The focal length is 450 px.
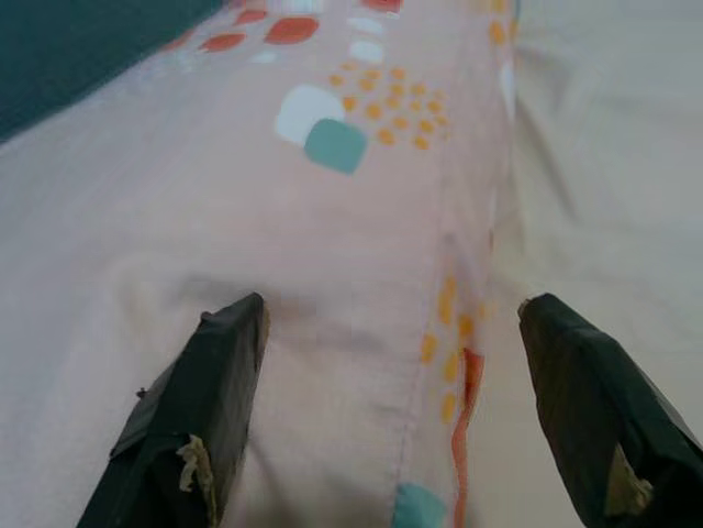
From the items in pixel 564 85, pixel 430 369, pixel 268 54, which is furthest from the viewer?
pixel 564 85

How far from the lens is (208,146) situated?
5.36 inches

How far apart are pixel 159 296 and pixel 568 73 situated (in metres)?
0.440

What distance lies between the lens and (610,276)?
24.2cm

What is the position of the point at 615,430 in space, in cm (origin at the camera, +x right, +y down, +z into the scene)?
(4.1, 2.7, 6.8)

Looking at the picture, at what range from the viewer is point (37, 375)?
97 mm

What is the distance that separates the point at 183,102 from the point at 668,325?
23.4cm

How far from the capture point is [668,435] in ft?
0.209

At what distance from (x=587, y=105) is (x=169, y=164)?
14.12 inches

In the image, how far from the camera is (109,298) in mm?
103

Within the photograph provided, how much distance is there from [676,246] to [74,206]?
283mm

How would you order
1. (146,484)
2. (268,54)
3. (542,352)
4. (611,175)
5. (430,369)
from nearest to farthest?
(146,484) < (542,352) < (430,369) < (268,54) < (611,175)

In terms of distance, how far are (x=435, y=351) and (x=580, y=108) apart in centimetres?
33.5

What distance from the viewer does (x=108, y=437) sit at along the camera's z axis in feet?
0.301

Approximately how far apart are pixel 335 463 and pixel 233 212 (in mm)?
69

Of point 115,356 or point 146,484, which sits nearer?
point 146,484

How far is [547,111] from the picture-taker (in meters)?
0.374

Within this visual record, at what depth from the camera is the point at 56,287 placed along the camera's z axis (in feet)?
0.353

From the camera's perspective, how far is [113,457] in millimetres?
63

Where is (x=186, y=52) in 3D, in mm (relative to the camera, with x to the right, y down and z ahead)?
(-69, -85, 184)

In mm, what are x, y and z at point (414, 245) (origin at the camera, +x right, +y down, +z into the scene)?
(18, -3, 130)

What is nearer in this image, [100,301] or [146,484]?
[146,484]

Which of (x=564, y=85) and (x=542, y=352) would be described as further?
(x=564, y=85)
